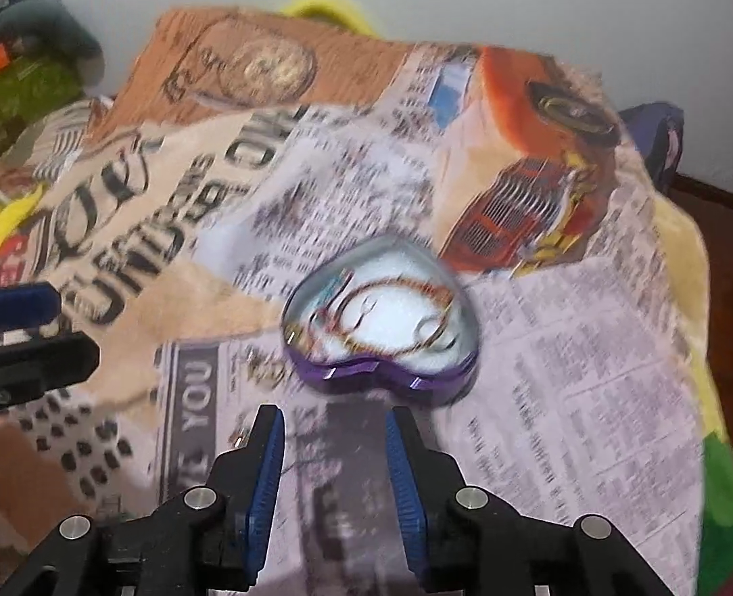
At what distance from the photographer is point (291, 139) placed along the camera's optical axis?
0.319m

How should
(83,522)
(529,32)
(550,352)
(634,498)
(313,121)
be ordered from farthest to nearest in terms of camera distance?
(529,32)
(313,121)
(550,352)
(634,498)
(83,522)

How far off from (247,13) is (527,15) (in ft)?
3.055

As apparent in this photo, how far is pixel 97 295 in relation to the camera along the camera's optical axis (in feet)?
0.690

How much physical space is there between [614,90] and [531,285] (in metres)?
1.355

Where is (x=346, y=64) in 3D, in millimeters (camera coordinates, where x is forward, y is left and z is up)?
(553, 23, 348)

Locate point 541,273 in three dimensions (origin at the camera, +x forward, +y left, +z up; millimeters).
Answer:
(266, -119, 17)

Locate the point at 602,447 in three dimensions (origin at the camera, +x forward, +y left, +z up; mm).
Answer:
(182, -124, -75)

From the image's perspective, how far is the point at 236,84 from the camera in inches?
18.54

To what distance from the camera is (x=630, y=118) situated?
1.067 meters

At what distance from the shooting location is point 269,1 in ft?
3.555

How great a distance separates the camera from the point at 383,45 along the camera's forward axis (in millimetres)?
683

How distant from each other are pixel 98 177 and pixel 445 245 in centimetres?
29.8

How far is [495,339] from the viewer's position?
232 mm

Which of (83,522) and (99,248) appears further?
(99,248)

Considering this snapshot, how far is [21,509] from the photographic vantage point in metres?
0.122

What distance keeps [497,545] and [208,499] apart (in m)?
0.057

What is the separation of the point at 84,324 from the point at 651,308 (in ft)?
1.229

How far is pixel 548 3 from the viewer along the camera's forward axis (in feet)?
3.140

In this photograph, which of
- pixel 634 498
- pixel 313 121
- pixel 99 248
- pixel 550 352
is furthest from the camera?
pixel 313 121

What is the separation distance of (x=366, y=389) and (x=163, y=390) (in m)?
0.111

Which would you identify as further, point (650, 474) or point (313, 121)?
point (313, 121)

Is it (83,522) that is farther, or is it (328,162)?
(328,162)
